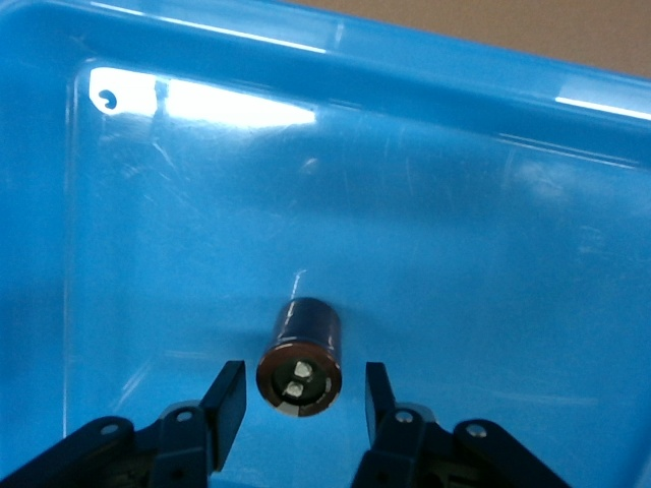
Which side of the image would the capacitor located at [305, 345] move toward on its way to the blue tray located at [458, 203], the left or the right?
right

Would the gripper, opening to 6 centimetres, be wide enough for the capacitor located at [305, 345]?
yes

The capacitor located at [305, 345] stays where it is. Does the blue tray located at [458, 203] need to move up or down in the image to get there?
down

